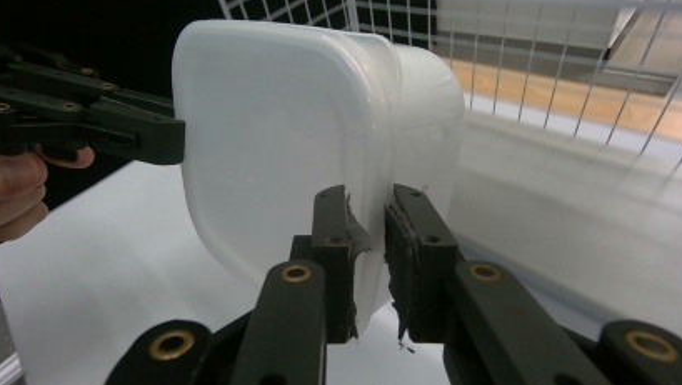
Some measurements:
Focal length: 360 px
The distance between the lens and the spot at pixel (507, 140) is 34.5 centimetres.
For the spot at pixel (230, 77) versus the spot at pixel (337, 142), closer to the camera is the spot at pixel (337, 142).
The z-distance from the camera to the spot at pixel (92, 305) is 32.1 centimetres.
Given the spot at pixel (227, 167) and the spot at pixel (194, 305), the farther one from the lens is the spot at pixel (194, 305).
The range from the camera to the spot at pixel (524, 280) is 26.1 centimetres.
